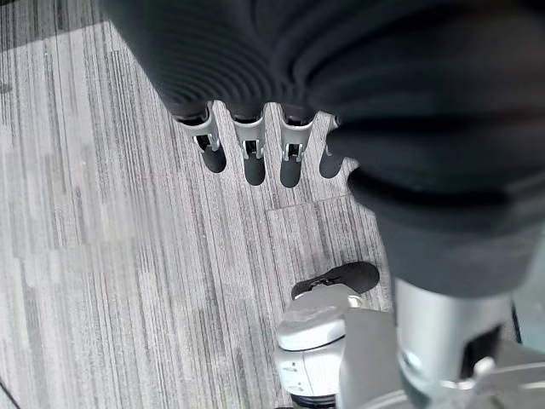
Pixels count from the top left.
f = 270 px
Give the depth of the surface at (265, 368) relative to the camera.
approximately 551 millimeters
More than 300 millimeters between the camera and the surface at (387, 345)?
no
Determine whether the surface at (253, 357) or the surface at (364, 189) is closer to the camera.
the surface at (364, 189)
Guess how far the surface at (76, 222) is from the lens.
approximately 601 millimeters
